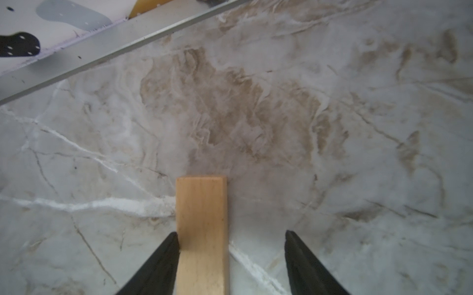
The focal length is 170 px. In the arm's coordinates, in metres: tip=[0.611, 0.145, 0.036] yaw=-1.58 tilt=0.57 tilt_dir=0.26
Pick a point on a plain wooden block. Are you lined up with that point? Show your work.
Plain wooden block: at (201, 192)
Going straight down, the gripper lands at: (236, 233)
Offset right in the picture ≈ -0.019 m
Offset up in the picture ≈ 0.026 m
Picture right, in the arm's axes = (cos(yaw), sin(yaw)) = (cos(-1.58), sin(-1.58)) = (-0.009, -1.000)
Picture up, in the arm's axes = (-sin(yaw), cos(yaw)) = (1.000, -0.009)
Move = offset right × picture right + offset up × picture up = -0.019 × (-0.009, -1.000) + 0.026 × (1.000, -0.009) = (0.026, 0.019) m
Target = tip + move = (0.611, 0.145) + (0.026, 0.019) = (0.637, 0.164) m
Distance to move = √(0.026² + 0.019²) = 0.032 m
Lined up (within 0.02 m)? 0.032 ≥ 0.02, so no
